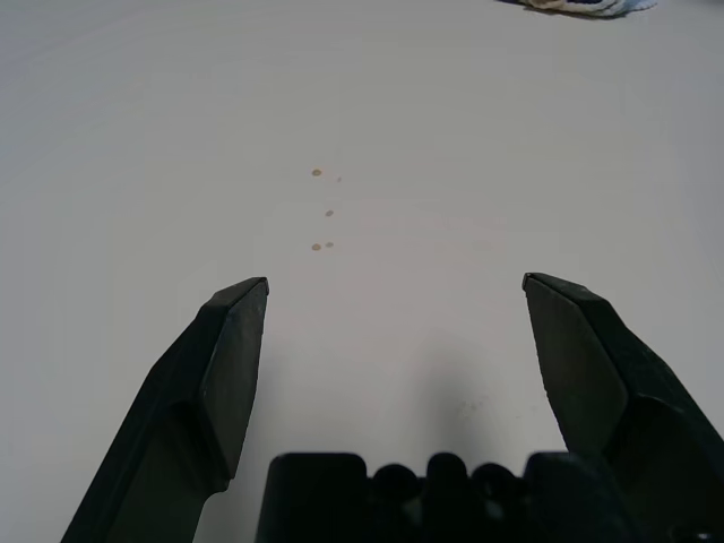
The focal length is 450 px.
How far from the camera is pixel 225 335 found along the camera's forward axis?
3.67 inches

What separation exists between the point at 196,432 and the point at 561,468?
0.06 meters

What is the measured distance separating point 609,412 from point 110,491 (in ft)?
0.28

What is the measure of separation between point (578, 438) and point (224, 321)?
0.258 ft

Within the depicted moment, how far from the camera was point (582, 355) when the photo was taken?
94 mm

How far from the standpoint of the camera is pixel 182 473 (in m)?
0.08

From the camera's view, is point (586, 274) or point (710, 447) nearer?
point (710, 447)

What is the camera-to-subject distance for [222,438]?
0.09 m

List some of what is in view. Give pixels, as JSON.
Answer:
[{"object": "rag", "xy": [577, 6]}]

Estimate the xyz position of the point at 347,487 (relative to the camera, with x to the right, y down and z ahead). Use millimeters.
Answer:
(-2, 29, 60)

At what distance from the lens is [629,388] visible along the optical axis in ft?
0.26

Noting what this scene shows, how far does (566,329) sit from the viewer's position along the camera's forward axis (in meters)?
0.10

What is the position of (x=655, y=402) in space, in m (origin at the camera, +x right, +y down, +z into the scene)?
(0.050, 0.022, 0.076)

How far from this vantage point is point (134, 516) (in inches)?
2.56

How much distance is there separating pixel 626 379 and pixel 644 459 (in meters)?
0.01

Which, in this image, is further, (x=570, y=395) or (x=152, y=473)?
(x=570, y=395)

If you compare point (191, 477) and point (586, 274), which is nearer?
point (191, 477)

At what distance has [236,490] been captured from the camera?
0.16 metres
